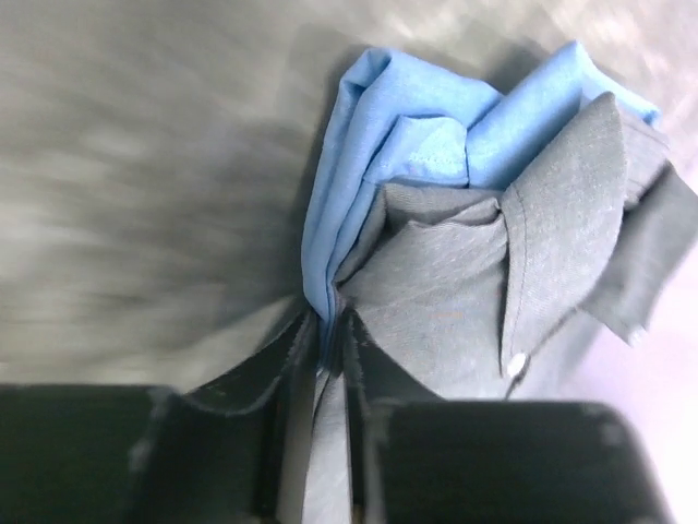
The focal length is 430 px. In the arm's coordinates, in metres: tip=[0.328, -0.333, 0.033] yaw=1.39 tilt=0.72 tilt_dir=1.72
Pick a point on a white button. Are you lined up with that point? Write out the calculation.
White button: at (517, 362)
Where the gripper would land if it went straight down: (298, 285)
Error right in the image ≈ 0.077 m
Error up in the image ≈ -0.049 m
Image right, in the arm's axes = (cos(yaw), sin(yaw)) = (cos(1.39), sin(1.39)) = (0.180, 0.984)
Image up, in the arm's axes = (-sin(yaw), cos(yaw)) = (-0.984, 0.180)
Move = error right · image right + error up · image up = 0.077 · (0.180, 0.984) + (-0.049) · (-0.984, 0.180) = (0.062, 0.067) m
New position = tip + move = (0.328, -0.333) + (0.062, 0.067) = (0.390, -0.266) m
Length of the move = √(0.062² + 0.067²) = 0.091 m
Lined up (within 0.02 m)? 0.091 ≥ 0.02, so no
